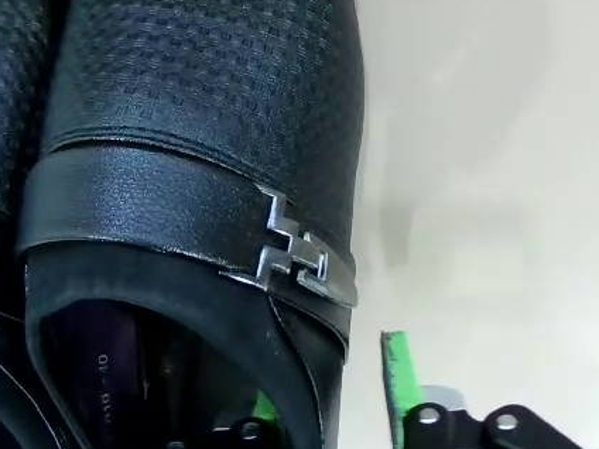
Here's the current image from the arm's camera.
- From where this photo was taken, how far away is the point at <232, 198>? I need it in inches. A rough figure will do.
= 4
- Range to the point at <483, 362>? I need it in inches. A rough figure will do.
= 8
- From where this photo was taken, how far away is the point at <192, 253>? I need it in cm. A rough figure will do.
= 10
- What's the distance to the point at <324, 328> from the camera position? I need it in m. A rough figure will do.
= 0.11
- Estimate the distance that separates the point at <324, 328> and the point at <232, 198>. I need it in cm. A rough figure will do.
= 4
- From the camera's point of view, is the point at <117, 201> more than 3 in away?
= yes
